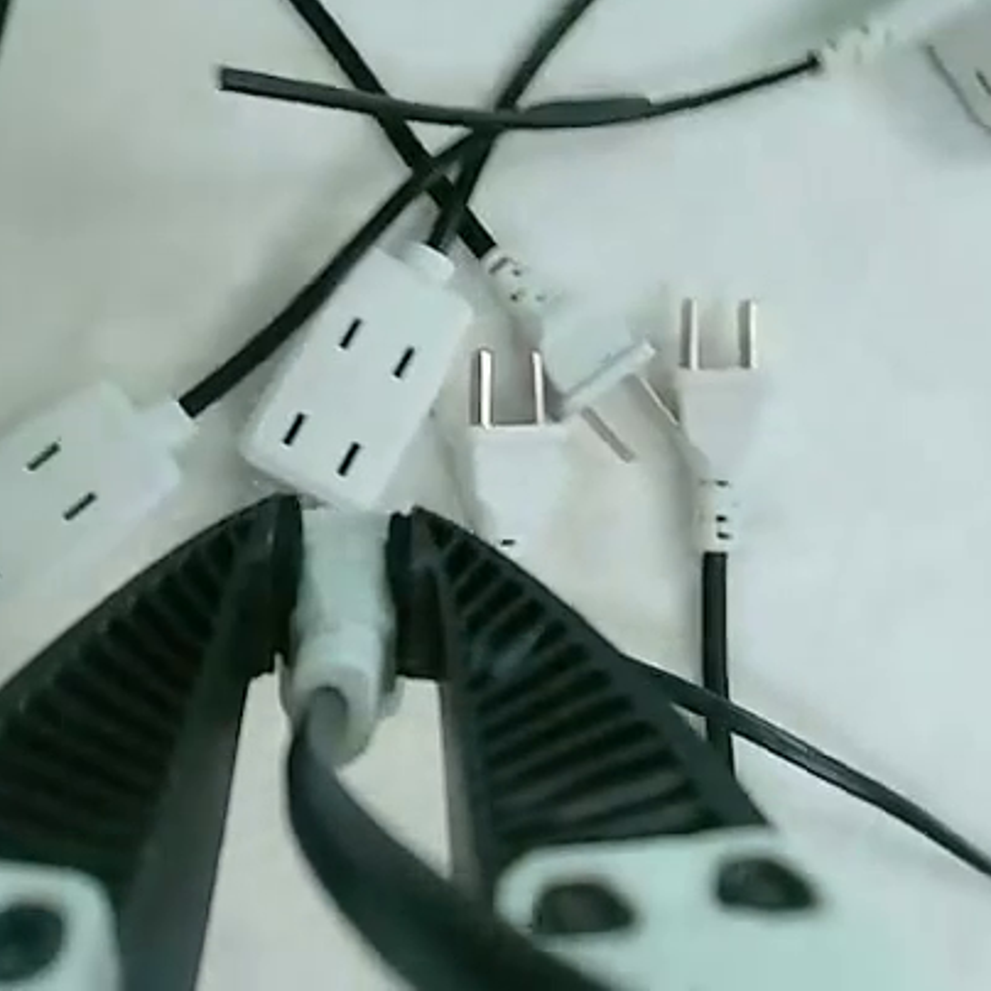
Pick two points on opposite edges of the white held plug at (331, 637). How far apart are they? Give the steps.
Actual size ~ 1.2 cm
Opposite edges: (289, 634), (394, 643)
Size in pixels = sqrt((394 - 289)**2 + (643 - 634)**2) = 105 px
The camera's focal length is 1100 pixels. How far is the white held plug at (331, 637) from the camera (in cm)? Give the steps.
Distance = focal length * actual size / size in pixels = 1100 * 1.2 / 105 = 12.6 cm
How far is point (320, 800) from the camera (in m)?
0.086
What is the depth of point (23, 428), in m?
0.204
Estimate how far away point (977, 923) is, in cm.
22.7
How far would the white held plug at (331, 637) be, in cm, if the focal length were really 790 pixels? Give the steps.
Distance = focal length * actual size / size in pixels = 790 * 1.2 / 105 = 9.0 cm
